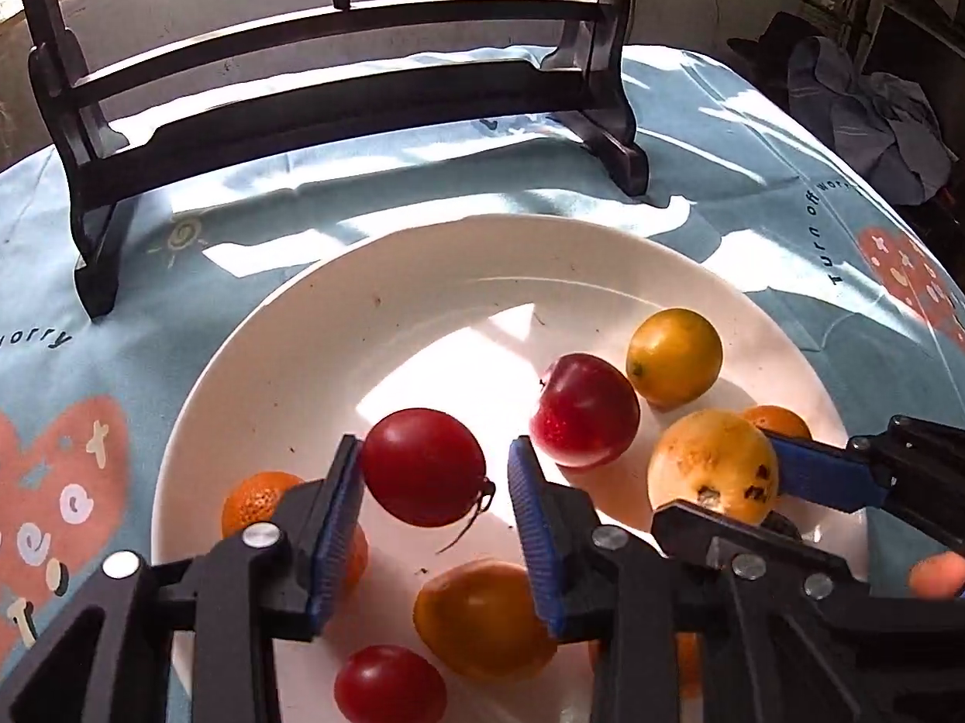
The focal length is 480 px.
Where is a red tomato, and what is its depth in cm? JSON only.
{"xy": [422, 468], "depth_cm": 10.3}
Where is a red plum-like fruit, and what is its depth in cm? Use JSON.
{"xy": [584, 411], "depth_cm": 14.6}
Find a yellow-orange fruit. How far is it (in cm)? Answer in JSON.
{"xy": [674, 356], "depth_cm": 15.8}
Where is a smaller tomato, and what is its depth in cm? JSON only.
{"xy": [389, 688], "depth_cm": 9.8}
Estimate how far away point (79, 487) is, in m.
0.15
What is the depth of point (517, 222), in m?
0.21
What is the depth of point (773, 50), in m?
0.72
